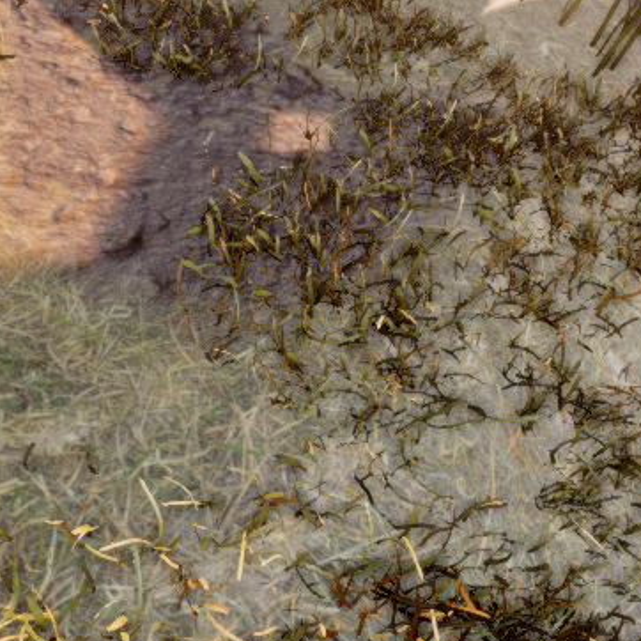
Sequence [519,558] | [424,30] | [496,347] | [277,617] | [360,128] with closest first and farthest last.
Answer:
[277,617]
[519,558]
[496,347]
[360,128]
[424,30]

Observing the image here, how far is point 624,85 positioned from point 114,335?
633cm

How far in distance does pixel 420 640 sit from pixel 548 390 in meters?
2.21

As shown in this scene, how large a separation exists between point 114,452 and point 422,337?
85.1 inches

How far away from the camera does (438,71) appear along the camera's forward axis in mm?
5602

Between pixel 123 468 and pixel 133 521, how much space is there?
11.4 inches

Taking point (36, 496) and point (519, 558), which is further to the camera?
point (519, 558)

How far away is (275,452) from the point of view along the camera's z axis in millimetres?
3166

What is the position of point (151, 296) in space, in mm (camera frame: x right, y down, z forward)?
(-1053, -130, 3586)

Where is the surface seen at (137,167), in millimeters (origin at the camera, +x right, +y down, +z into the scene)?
(-1329, -1085, 4281)

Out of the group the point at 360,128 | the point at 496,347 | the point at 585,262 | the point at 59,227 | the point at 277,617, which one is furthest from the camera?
the point at 360,128

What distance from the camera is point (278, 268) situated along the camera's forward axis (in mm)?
3975

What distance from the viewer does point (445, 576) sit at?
316cm

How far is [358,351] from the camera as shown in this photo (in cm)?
374

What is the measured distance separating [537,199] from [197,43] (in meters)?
3.32

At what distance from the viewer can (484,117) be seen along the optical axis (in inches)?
214

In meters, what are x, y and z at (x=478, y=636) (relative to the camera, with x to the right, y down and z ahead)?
(0.91, 1.82, 3.07)

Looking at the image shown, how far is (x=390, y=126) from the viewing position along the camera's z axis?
4768 mm

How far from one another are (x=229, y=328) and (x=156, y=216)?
1042 millimetres

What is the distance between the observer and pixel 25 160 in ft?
13.4

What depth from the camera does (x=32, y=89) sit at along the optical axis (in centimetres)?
455

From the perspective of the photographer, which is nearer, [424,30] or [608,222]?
[608,222]

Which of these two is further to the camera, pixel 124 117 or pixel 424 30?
pixel 424 30
